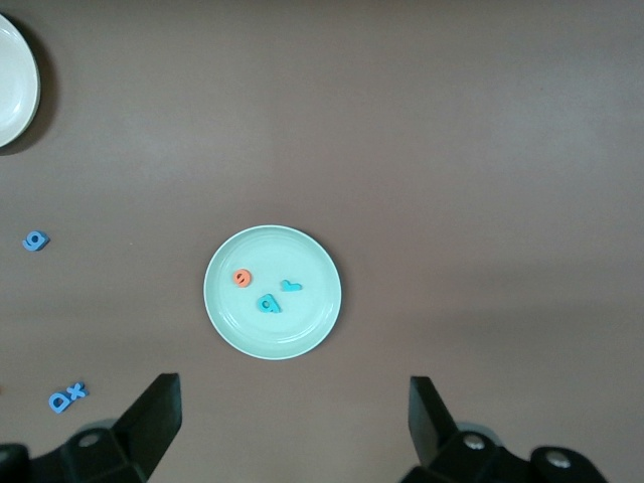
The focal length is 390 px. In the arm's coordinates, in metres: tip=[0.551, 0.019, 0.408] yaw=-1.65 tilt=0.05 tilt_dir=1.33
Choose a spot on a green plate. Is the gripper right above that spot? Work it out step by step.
Green plate: at (278, 254)
Spot straight below the gripper: (328, 255)
Error right in the picture ≈ -0.073 m
Error up in the picture ≈ 0.000 m
Picture right, in the arm's axes = (cos(yaw), sin(yaw)) = (cos(-1.65), sin(-1.65)) = (-0.079, -0.997)
Picture up, in the arm's axes = (-sin(yaw), cos(yaw)) = (0.997, -0.079)
Move = error right × picture right + error up × picture up = -0.073 × (-0.079, -0.997) + 0.000 × (0.997, -0.079) = (0.006, 0.073) m
Target = tip + move = (0.551, 0.019) + (0.006, 0.073) = (0.557, 0.092) m
Length of the move = √(0.006² + 0.073²) = 0.073 m
Lined up (within 0.02 m)? 0.073 ≥ 0.02, so no
